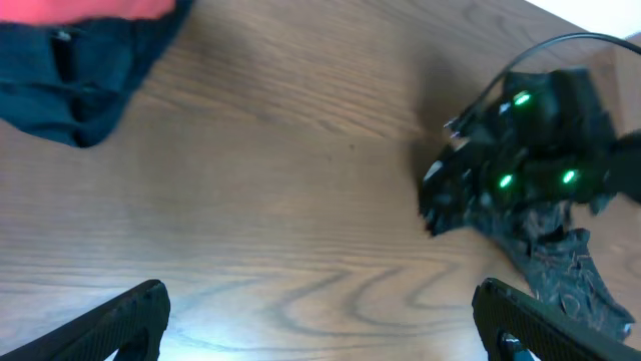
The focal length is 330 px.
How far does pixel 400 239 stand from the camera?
1.486 ft

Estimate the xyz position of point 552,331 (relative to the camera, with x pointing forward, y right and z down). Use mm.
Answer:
(65, 47, 30)

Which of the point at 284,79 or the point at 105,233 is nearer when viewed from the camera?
the point at 105,233

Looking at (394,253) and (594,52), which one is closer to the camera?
(394,253)

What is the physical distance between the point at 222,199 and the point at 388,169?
0.229 m

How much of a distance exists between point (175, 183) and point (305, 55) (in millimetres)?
229

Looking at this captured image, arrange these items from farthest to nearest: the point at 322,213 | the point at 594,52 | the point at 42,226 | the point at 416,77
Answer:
the point at 594,52, the point at 416,77, the point at 322,213, the point at 42,226

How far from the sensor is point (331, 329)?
0.389 meters

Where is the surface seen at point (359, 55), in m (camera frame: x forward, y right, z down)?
(0.464, 0.052, -0.179)

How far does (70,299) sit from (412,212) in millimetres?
401

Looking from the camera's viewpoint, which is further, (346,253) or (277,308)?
(346,253)

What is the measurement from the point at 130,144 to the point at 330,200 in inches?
8.96

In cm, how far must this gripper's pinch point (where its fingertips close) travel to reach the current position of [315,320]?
31.5

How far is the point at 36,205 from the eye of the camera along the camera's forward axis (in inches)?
11.08

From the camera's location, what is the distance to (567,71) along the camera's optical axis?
0.291 metres

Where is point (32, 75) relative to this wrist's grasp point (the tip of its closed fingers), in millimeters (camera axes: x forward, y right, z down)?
(128, -200, -107)

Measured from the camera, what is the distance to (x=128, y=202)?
313 mm

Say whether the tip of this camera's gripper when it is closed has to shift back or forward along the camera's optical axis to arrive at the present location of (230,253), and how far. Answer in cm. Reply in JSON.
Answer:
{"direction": "forward", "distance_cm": 25.4}

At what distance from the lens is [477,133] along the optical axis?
377mm

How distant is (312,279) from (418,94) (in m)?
0.321

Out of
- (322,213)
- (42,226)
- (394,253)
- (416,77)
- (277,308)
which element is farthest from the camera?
(416,77)

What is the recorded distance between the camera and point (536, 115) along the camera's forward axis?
30.8cm

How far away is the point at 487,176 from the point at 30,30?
1.374 feet

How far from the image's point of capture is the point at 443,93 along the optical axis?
531 millimetres

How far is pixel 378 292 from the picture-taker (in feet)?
1.397

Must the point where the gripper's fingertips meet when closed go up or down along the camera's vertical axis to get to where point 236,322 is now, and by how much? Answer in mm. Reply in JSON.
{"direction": "down", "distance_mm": 116}

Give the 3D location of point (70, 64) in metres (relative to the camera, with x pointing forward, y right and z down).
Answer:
(0.252, -0.198, -0.091)
